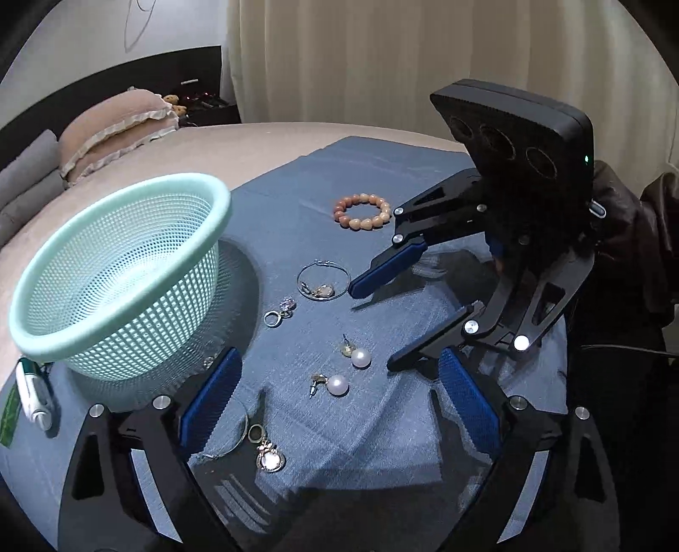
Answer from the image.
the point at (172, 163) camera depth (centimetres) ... 48.4
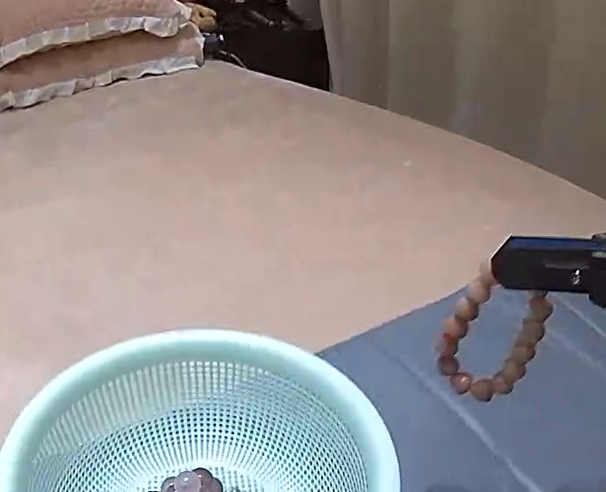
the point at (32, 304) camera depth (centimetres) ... 49.2
